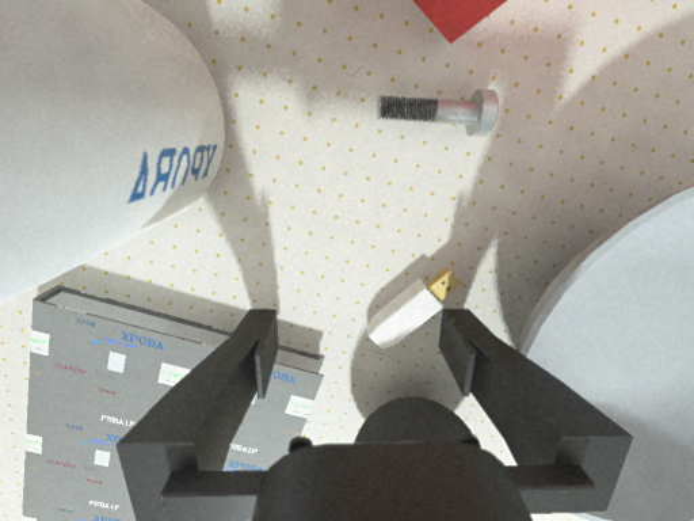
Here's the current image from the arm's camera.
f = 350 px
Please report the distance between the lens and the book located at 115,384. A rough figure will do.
Approximately 15 cm.

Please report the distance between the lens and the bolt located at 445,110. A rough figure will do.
Approximately 12 cm.

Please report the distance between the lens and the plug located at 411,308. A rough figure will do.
Approximately 14 cm.

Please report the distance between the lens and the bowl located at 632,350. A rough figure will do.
Approximately 16 cm.

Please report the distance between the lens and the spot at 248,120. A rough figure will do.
Approximately 13 cm.

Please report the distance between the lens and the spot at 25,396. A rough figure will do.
Approximately 16 cm.

